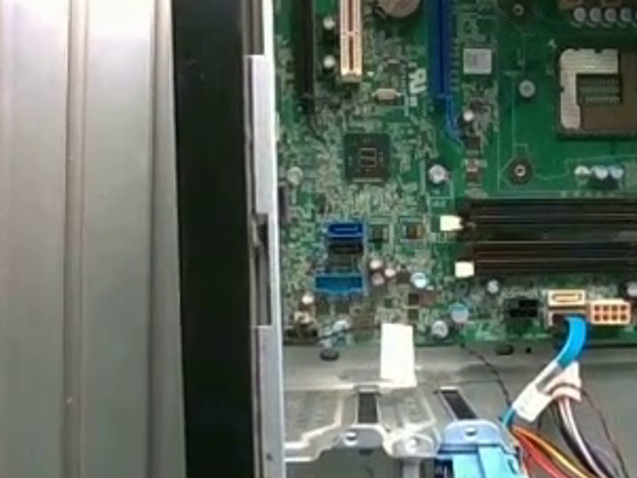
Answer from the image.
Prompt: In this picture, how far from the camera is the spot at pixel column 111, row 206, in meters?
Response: 0.41 m

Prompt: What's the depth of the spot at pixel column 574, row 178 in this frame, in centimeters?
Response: 38 cm

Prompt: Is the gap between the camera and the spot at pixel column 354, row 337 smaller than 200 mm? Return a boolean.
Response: False

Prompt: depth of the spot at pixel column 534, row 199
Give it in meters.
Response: 0.38 m

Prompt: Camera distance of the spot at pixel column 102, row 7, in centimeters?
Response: 42 cm

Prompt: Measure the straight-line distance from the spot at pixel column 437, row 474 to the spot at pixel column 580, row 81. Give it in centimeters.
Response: 22 cm

